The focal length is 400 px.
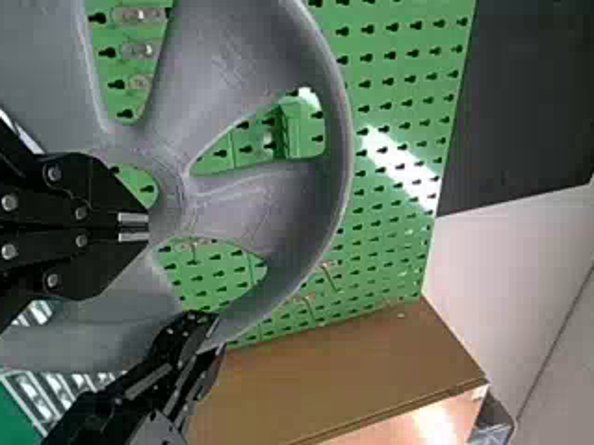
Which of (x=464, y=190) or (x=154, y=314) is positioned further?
(x=464, y=190)

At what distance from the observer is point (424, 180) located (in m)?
0.954

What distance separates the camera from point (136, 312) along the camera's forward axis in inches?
11.43

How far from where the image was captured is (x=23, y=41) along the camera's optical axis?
0.626ft

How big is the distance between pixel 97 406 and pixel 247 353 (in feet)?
2.987

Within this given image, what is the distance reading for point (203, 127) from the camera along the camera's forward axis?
0.232 m

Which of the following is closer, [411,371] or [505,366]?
[411,371]

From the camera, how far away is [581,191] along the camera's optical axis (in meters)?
1.287

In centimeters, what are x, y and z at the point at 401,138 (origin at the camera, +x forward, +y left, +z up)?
(87.1, -22.9, 18.5)

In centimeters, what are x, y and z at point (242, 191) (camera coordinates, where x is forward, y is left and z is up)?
(26.9, 3.7, 2.0)

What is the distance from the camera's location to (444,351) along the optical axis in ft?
3.546

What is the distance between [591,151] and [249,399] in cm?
120.6

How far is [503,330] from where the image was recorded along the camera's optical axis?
5.323 ft

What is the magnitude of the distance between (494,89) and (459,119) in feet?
0.343

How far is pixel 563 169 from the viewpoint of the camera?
117.7 centimetres

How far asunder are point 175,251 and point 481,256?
99.1 cm

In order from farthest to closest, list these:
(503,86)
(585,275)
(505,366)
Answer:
1. (505,366)
2. (585,275)
3. (503,86)

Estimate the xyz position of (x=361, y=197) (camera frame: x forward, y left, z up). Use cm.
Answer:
(93.0, -14.9, 5.8)

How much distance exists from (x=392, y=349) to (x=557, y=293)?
94.2 cm

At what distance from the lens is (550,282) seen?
152.7 centimetres

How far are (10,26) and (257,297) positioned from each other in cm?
22.3

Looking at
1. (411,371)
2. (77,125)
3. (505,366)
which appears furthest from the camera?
(505,366)

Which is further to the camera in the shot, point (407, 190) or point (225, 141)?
point (407, 190)
